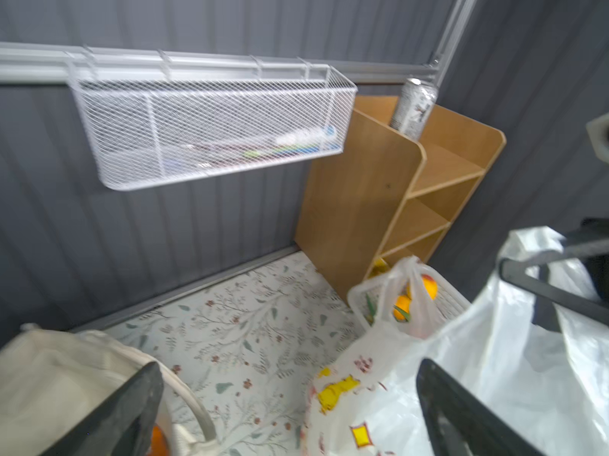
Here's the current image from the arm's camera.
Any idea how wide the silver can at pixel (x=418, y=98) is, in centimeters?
Maybe 5.6 centimeters.
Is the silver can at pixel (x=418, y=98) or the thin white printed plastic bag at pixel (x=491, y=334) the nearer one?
The closer one is the thin white printed plastic bag.
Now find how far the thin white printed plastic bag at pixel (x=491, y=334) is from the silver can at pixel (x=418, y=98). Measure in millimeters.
approx 359 millimeters
